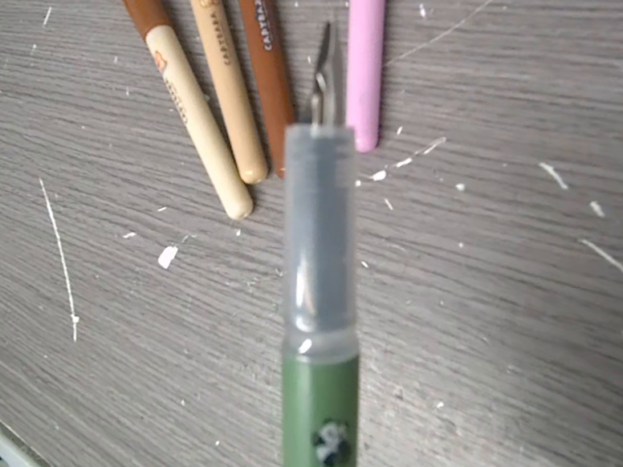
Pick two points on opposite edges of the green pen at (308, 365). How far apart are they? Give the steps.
Actual size ≈ 1.2 cm
Endpoints: (282, 365), (358, 365)
Size in the image = 358 - 282 = 76 px
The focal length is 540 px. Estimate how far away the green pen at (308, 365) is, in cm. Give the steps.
Distance from the camera = focal length * actual size / size in the image = 540 * 1.2 / 76 = 8.5 cm
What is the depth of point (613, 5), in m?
0.138
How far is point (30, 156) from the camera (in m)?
0.276
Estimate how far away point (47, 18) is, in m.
0.269
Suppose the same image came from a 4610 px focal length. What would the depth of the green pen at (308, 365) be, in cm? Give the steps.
Distance from the camera = focal length * actual size / size in the image = 4610 * 1.2 / 76 = 72.8 cm
